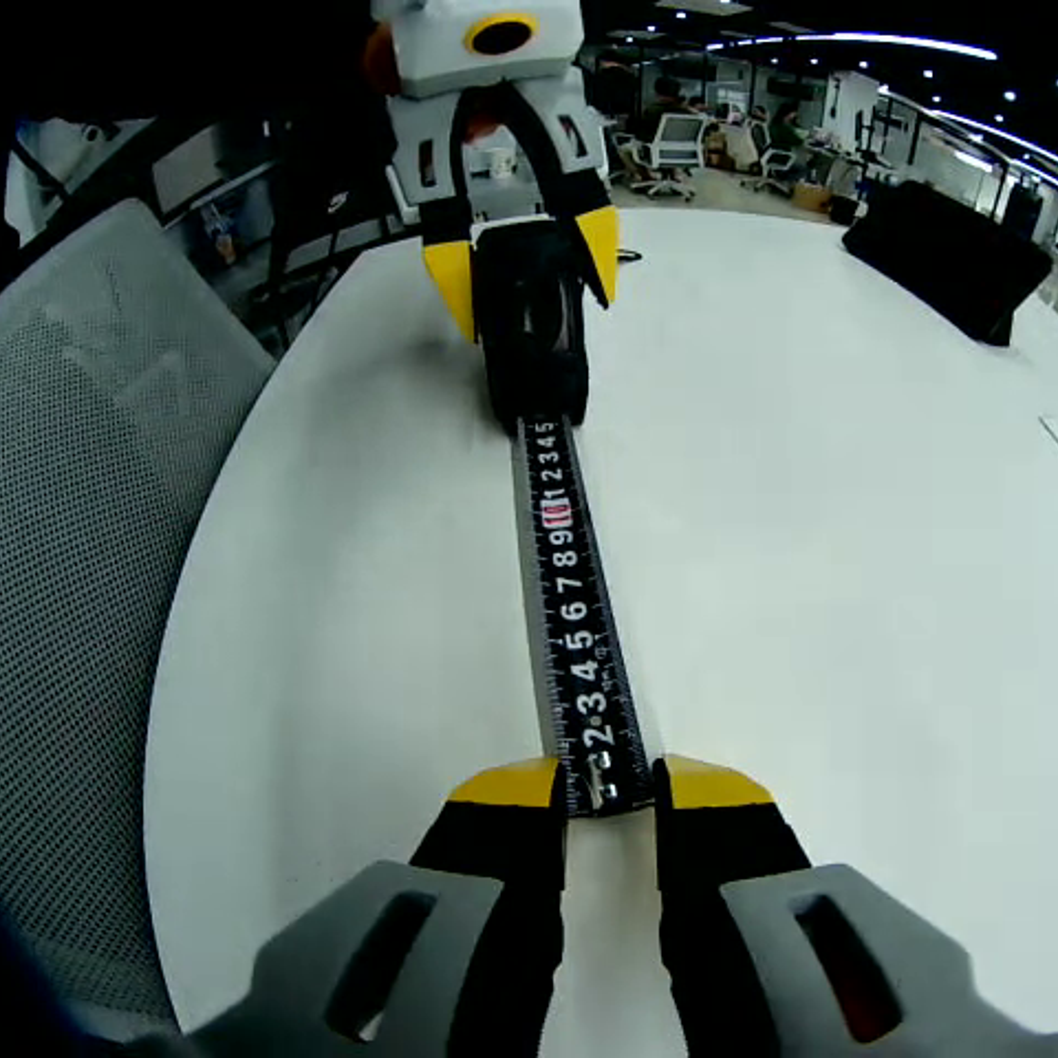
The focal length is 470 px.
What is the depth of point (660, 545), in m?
0.173
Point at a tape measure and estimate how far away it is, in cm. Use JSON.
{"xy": [587, 682], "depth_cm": 12.9}
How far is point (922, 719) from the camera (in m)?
0.127
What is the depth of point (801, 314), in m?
0.296
